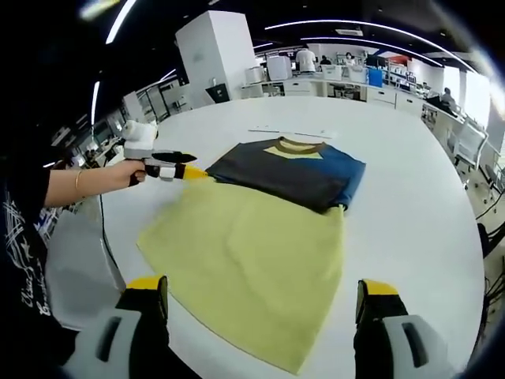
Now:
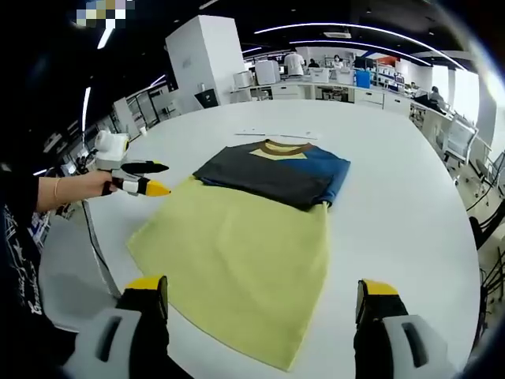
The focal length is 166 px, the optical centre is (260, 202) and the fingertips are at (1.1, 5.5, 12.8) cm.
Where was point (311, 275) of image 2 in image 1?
[325, 279]
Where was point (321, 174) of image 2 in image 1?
[337, 175]
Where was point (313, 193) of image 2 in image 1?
[329, 195]
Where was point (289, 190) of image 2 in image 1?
[304, 191]
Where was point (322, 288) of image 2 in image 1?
[335, 293]
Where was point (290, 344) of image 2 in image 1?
[300, 348]
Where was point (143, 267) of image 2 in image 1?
[153, 264]
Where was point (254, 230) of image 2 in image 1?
[268, 232]
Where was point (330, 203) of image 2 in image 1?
[346, 206]
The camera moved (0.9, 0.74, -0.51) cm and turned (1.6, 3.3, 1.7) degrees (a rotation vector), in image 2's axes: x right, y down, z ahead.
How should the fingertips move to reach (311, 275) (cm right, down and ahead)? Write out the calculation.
Same point in image 1: (325, 279)
Lens distortion: too large to triangulate
Depth ≈ 18.0 cm
Right of the camera ≈ 6.2 cm
Down from the camera ≈ 8.7 cm
Offset = (right, down, depth) - fingertips = (6.2, 8.7, 18.0) - (1.1, 5.5, 12.8) = (5.1, 3.2, 5.2) cm
Between the fingers? no
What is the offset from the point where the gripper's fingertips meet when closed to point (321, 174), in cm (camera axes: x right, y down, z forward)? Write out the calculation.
Same point in image 1: (337, 175)
Lens distortion: small
Without the rotation = (337, 175) rotated by (-1.6, -3.3, -1.7) degrees = (325, 178)
Disparity in x = 325 - 321 = 4 px, too small to triangulate
Depth ≈ 30.1 cm
Right of the camera ≈ 11.8 cm
Down from the camera ≈ -5.5 cm
Offset = (right, down, depth) - fingertips = (11.8, -5.5, 30.1) - (1.1, 5.5, 12.8) = (10.7, -11.0, 17.3) cm
Between the fingers? no
